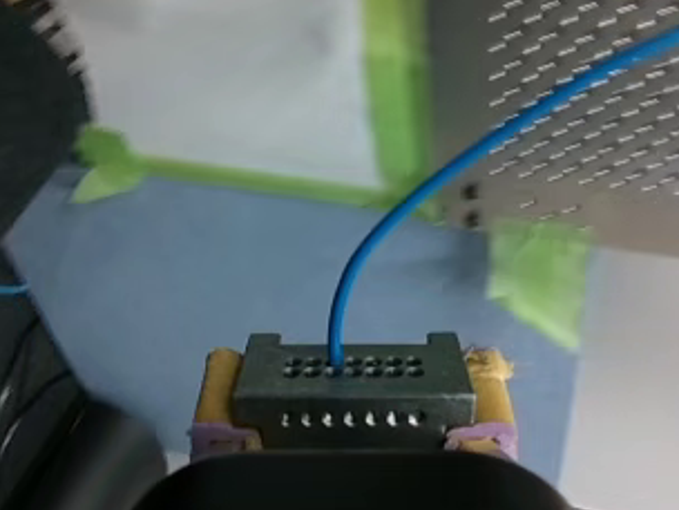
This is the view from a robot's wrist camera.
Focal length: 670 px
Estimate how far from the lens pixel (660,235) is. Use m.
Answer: 0.477
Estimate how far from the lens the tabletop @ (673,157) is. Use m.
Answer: 0.423
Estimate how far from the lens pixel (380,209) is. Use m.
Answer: 0.547
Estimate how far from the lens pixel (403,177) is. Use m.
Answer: 0.514
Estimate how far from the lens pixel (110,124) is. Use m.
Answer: 0.581
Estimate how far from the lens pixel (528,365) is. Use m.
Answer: 0.645
